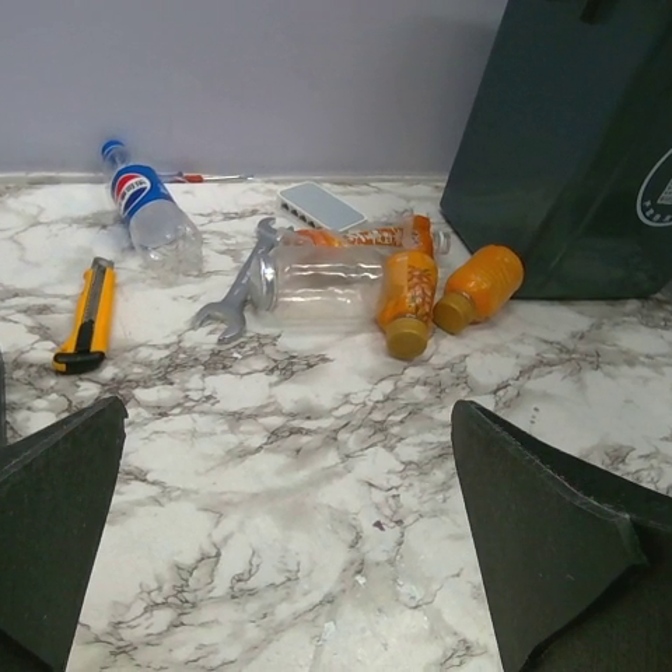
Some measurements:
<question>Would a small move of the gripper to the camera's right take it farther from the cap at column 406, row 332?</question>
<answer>No.</answer>
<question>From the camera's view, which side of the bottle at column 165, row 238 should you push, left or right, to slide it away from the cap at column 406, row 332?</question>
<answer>Right.</answer>
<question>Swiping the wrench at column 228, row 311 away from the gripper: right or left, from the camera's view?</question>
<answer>Left.</answer>
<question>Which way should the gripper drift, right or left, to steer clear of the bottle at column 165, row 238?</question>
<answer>Right.</answer>
